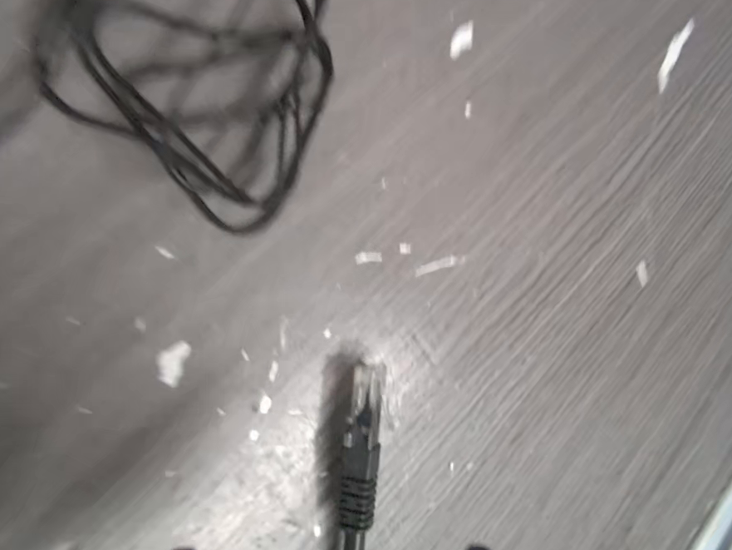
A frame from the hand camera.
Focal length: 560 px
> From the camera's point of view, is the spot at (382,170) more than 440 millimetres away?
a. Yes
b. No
b. No
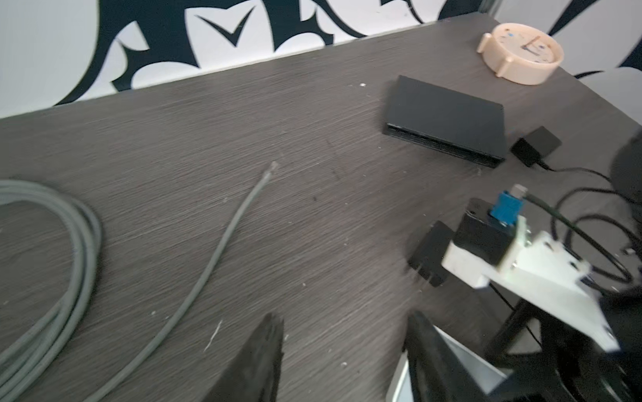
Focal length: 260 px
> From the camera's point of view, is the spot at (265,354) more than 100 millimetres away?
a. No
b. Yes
a. No
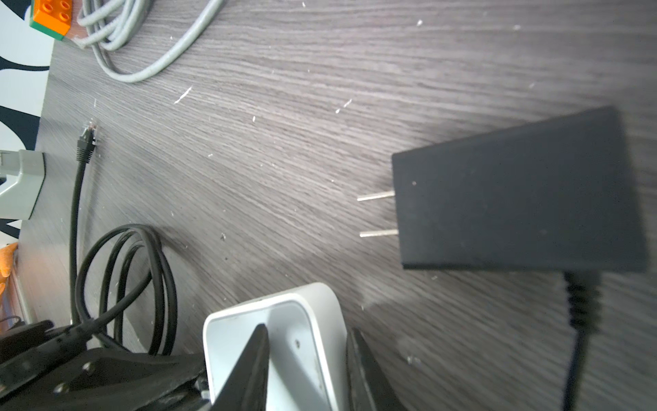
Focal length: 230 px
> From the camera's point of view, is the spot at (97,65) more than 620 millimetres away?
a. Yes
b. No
b. No
